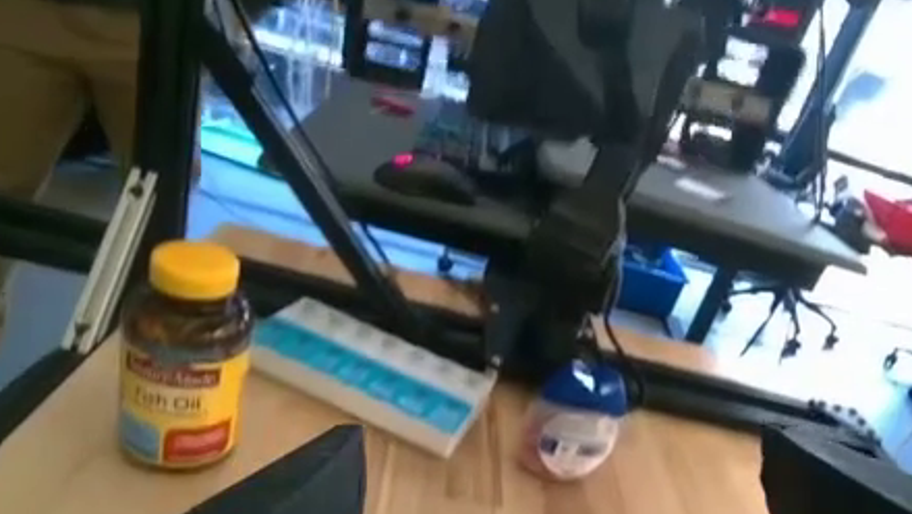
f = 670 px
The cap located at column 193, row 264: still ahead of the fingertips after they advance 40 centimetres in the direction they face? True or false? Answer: False
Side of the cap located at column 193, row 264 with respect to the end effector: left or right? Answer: left
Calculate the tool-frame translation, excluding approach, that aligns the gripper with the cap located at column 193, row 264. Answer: Left by 19.3 centimetres; down by 4.1 centimetres
